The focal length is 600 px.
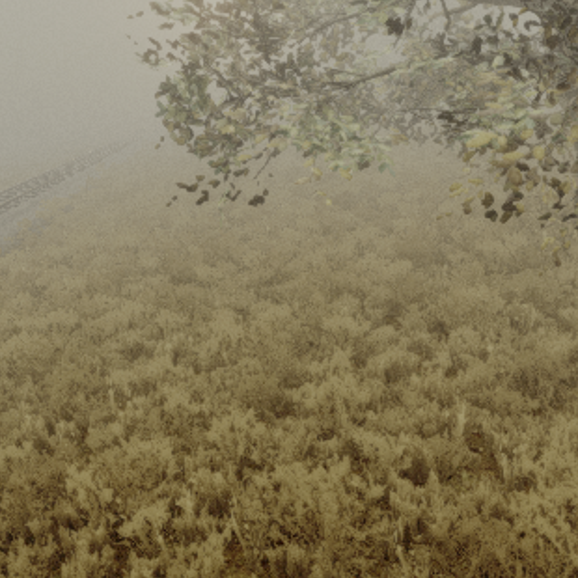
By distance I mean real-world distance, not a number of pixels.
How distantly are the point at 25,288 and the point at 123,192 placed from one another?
1093 centimetres

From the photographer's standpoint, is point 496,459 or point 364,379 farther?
point 364,379

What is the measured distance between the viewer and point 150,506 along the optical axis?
527 cm

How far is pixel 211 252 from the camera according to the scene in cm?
1232

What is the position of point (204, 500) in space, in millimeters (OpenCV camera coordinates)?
(-810, 1898, 5544)

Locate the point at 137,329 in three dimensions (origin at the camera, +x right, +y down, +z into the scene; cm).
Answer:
(-233, 59, 886)

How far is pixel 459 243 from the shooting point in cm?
1077

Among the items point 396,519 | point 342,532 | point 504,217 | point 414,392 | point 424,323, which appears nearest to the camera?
point 342,532

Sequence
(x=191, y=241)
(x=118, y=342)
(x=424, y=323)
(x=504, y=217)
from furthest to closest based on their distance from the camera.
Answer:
(x=191, y=241) → (x=118, y=342) → (x=424, y=323) → (x=504, y=217)

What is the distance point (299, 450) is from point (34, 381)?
14.4ft

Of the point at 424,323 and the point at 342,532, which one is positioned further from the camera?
the point at 424,323

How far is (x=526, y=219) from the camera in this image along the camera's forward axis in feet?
40.4

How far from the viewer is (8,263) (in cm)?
1389

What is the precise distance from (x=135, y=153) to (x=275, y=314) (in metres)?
31.3

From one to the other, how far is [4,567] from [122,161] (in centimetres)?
3194

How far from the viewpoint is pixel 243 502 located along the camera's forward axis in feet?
16.4

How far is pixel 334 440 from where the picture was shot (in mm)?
6105

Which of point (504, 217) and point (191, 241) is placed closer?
point (504, 217)

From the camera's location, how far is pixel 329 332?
887 cm

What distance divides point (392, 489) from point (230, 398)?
100.0 inches

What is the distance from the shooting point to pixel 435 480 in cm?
537

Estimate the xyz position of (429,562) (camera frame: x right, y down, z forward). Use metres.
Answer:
(1.02, 2.06, 4.97)
